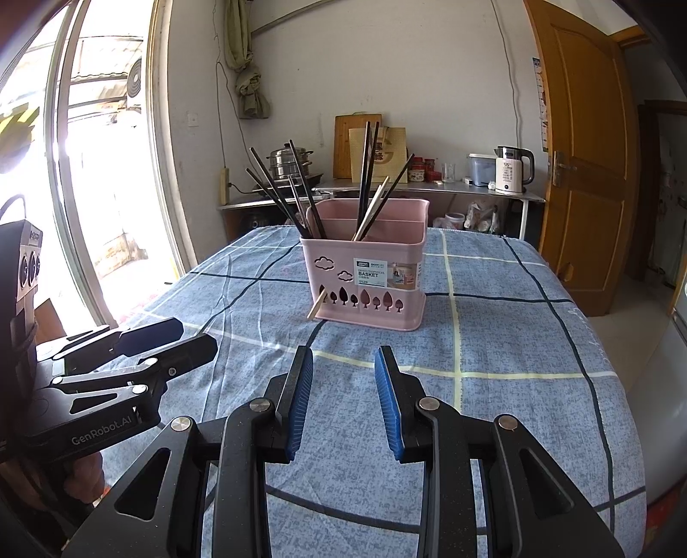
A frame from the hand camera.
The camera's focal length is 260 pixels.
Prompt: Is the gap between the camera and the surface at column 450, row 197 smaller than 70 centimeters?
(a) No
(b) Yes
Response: a

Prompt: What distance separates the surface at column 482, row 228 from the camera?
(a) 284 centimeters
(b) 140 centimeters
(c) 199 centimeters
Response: b

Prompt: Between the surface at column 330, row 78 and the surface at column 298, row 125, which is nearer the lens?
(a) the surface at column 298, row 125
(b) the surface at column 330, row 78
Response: b

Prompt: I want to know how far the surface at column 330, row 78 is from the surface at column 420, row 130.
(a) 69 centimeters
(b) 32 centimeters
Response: a

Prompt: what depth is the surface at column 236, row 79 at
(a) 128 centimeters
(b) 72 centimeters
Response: a

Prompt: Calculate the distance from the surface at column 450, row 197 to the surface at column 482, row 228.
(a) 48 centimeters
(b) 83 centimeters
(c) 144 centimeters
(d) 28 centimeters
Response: d

